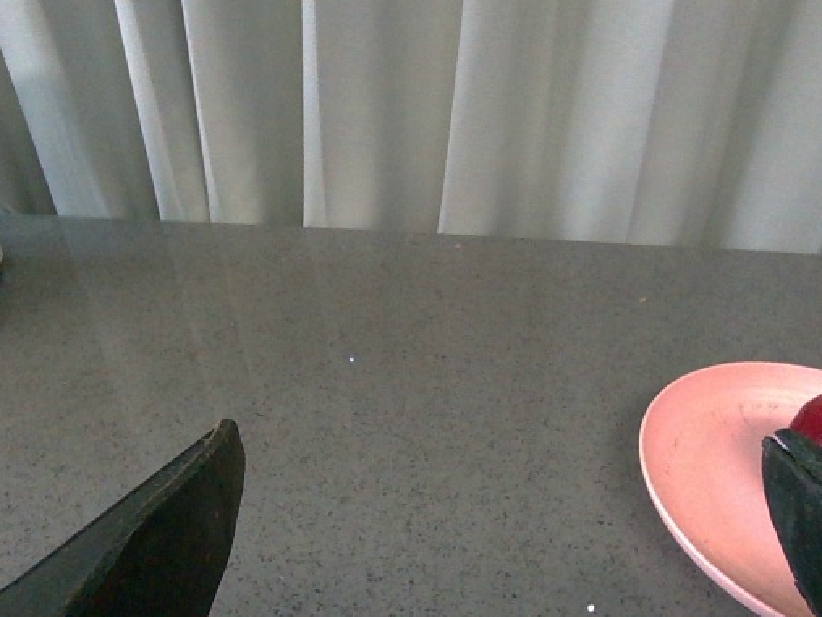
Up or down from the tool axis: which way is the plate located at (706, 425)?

The gripper should go down.

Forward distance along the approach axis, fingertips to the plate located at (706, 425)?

Estimated 0.275 m.

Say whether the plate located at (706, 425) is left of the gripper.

no

